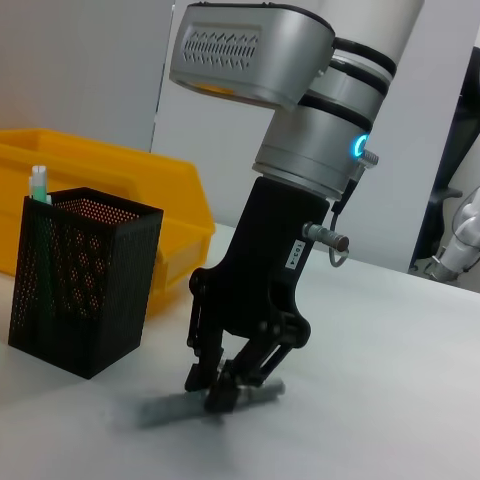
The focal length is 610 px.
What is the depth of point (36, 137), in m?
0.65
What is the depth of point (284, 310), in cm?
35.6
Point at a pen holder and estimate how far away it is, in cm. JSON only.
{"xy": [87, 244], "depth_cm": 38.8}
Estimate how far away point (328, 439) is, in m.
0.39
